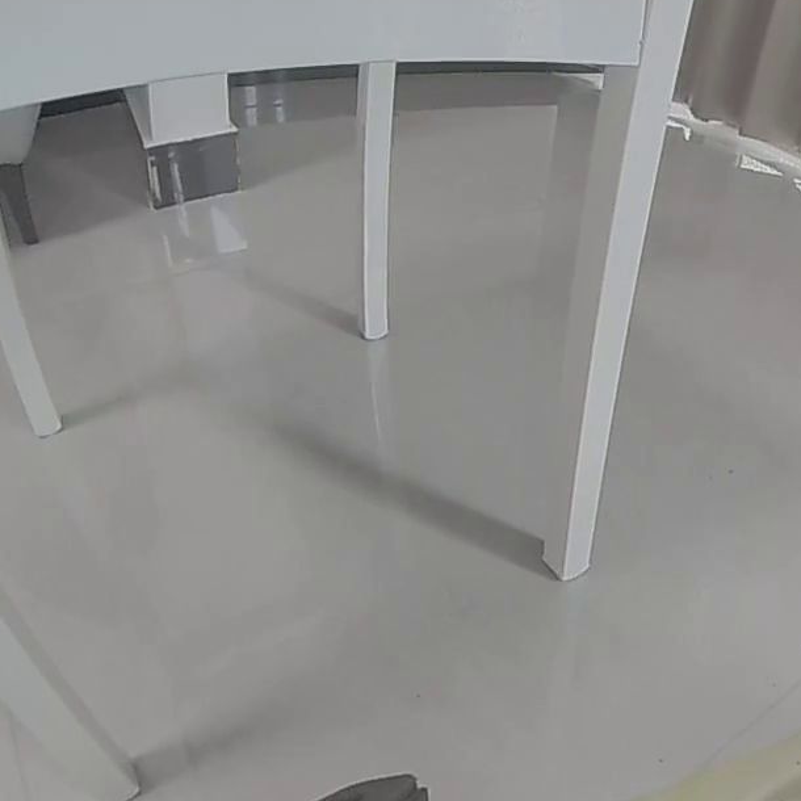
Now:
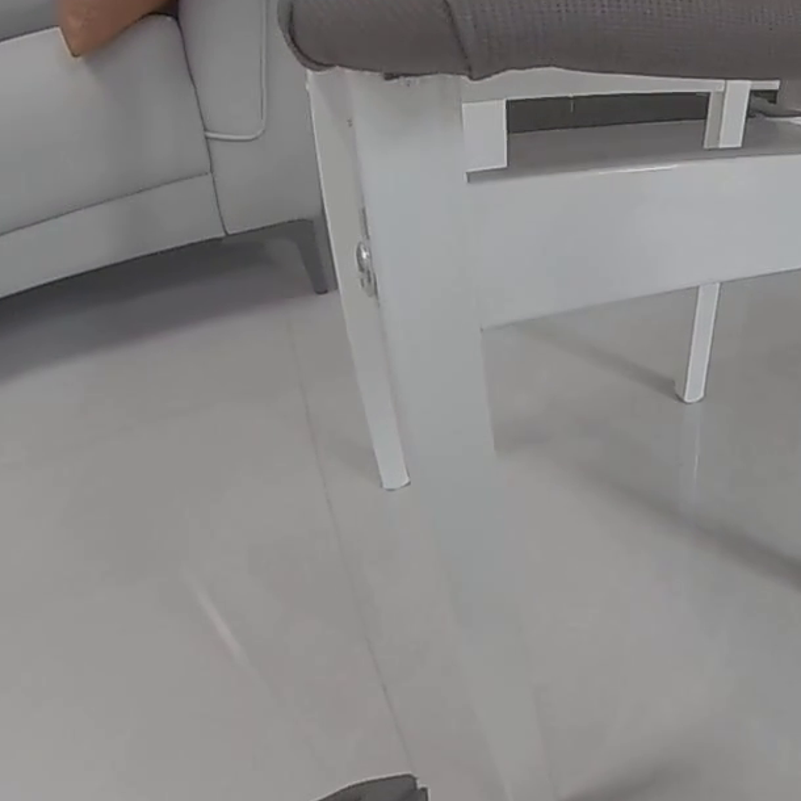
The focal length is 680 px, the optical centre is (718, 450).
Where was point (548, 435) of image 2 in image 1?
[214, 376]
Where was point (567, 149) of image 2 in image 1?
[332, 99]
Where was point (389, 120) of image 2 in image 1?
moved
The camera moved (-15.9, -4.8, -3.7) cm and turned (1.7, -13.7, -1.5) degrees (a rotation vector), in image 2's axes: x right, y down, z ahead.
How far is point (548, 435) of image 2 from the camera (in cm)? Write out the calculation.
Match in image 1: (214, 376)
Lens distortion: too large to triangulate
Depth by eye ≈ 70.0 cm
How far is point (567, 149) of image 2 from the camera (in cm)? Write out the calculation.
Match in image 1: (332, 99)
Lens distortion: too large to triangulate
Depth by eye ≈ 157.9 cm
